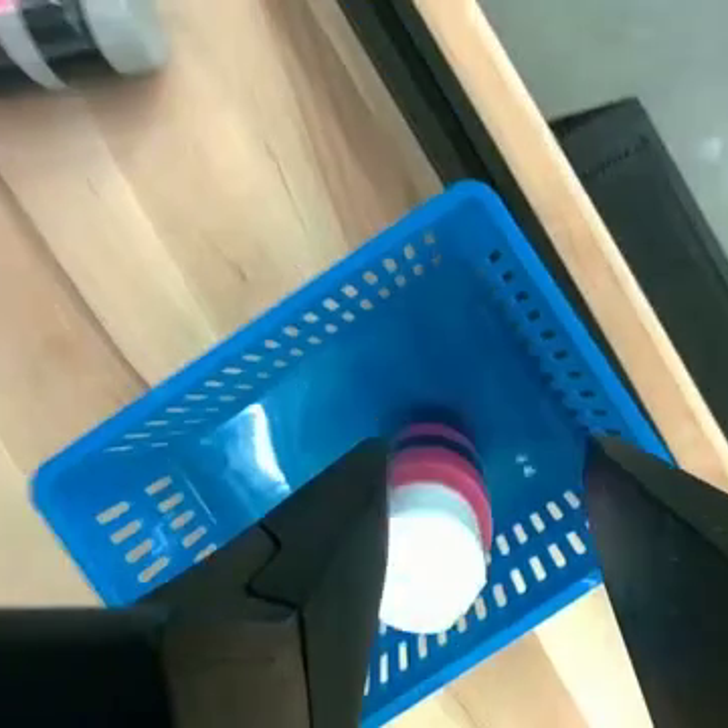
Q: what correction lines the end effector up with the white cap at pixel (435, 575)? horizontal and vertical
A rough figure will do. Reply in plain English.
A: Aligning the claw with the white cap at pixel (435, 575) in the gripper frame takes 11 millimetres left and 34 millimetres down.
Q: If we only count the gripper's forward direction, how far is the white cap at pixel (435, 575) from the fingertips? A rough figure will do. Reply in plain English.
A: In the pointing direction, the distance still to close between the jaws and the white cap at pixel (435, 575) is 16 millimetres.
